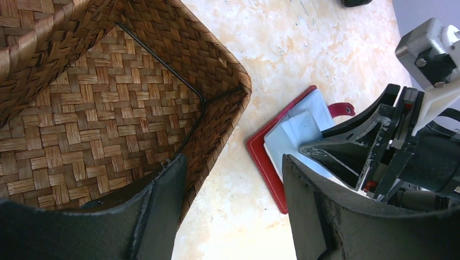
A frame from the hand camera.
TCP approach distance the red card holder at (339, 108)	15.9 cm.
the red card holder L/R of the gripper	Right.
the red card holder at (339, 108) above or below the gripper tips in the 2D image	Above.
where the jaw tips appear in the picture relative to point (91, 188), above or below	Above.
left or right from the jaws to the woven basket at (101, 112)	Left.
